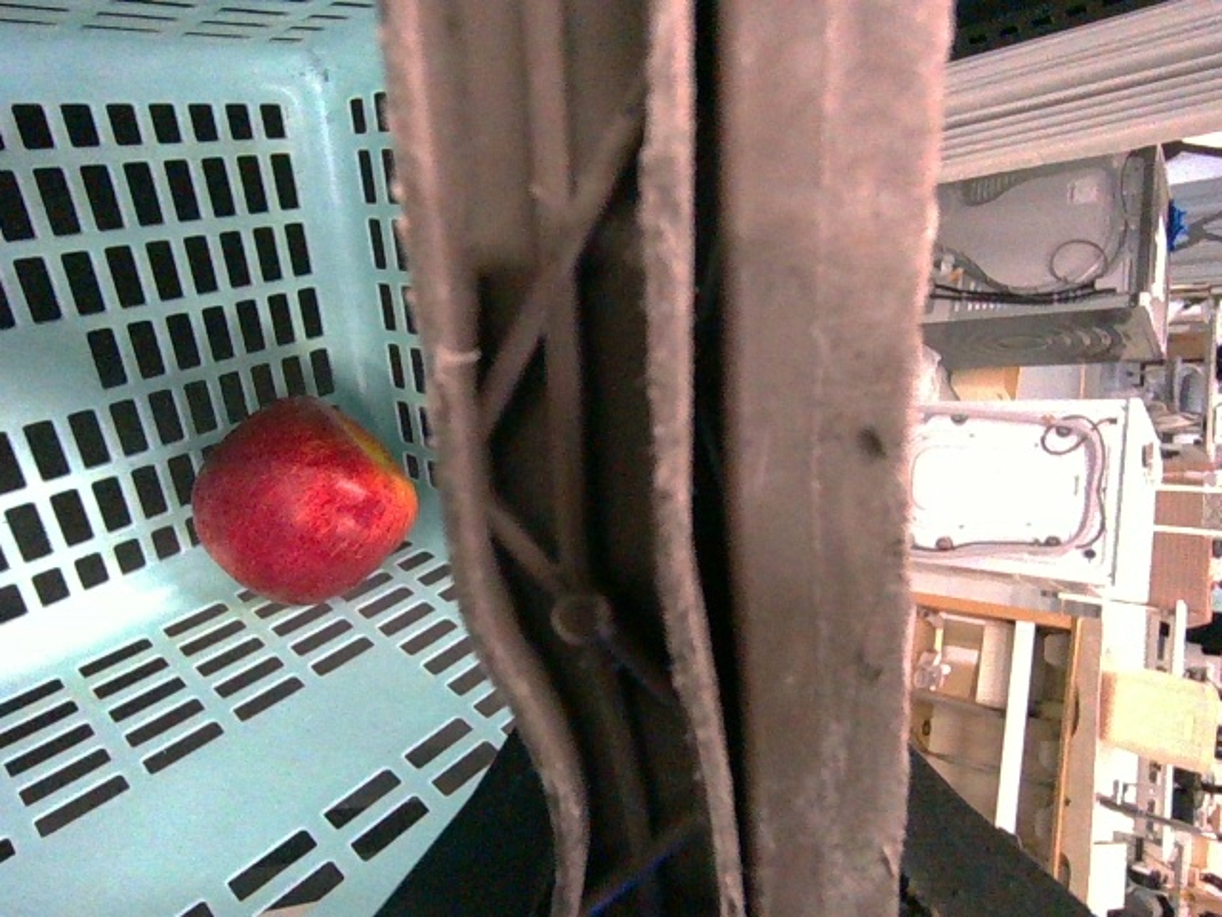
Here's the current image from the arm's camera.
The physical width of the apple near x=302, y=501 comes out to 6.8 cm.
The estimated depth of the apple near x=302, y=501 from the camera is 26.0 cm.
